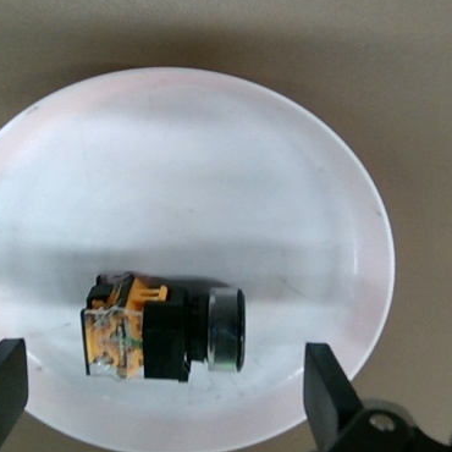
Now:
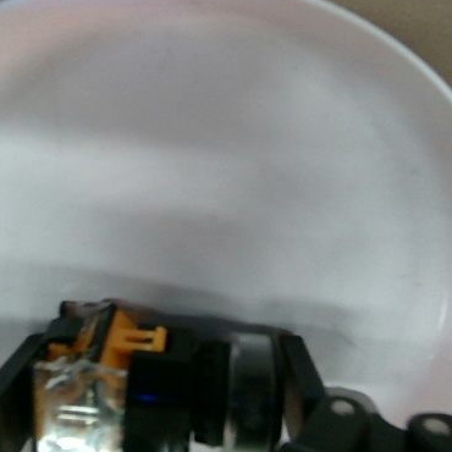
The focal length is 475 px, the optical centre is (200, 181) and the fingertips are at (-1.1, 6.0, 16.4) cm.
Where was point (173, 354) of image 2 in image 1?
[171, 301]
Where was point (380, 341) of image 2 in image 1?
[314, 282]
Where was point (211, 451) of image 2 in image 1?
[203, 364]
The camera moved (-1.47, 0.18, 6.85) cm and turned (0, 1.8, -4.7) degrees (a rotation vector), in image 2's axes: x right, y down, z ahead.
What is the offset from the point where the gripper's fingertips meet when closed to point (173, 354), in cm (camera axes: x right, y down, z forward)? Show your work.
Match in image 1: (171, 301)
Lens distortion: small
Without the rotation = (171, 301) rotated by (0, -1.8, 4.7) degrees = (146, 298)
Parallax in y = 298 - 354 = -56 px
Pixels from centre = 298 - 181 = 117 px
Depth = (focal length * move down - pixels from centre * move ahead) / parallax = (475 * 0.18 - 117 * 6.85) / (-56) = (85.5 - 801.45) / (-56) = -715.95 / (-56) = 12.8 cm
Right of the camera = (x - centre x) * depth / focal length = (173 - 200) * 12.8 / 475 = -0.7 cm
Down from the camera = (y - centre y) * depth / focal length = (354 - 181) * 12.8 / 475 = 4.7 cm
Offset = (right, down, depth) - fingertips = (-0.7, 4.7, 12.8) - (-1.1, 6.0, 16.4) = (0.4, -1.3, -3.6) cm
Is that point where the fingertips would close? maybe
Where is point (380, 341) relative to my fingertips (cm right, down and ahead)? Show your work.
Match in image 1: (314, 282)
Lens distortion: small
Without the rotation = (314, 282) rotated by (0, -1.8, 4.7) degrees = (290, 290)
Parallax in x = 290 - 380 = -90 px
Pixels from centre = 290 - 200 = 90 px
Depth = (focal length * move right - pixels from centre * move ahead) / parallax = (475 * (-1.47) - 90 * 6.85) / (-90) = (-698.25 - 616.5) / (-90) = -1314.75 / (-90) = 14.6 cm
Right of the camera = (x - centre x) * depth / focal length = (380 - 200) * 14.6 / 475 = 5.5 cm
Down from the camera = (y - centre y) * depth / focal length = (341 - 181) * 14.6 / 475 = 4.9 cm
Offset = (right, down, depth) - fingertips = (5.5, 4.9, 14.6) - (-1.1, 6.0, 16.4) = (6.6, -1.1, -1.8) cm
Is that point where the fingertips would close? no
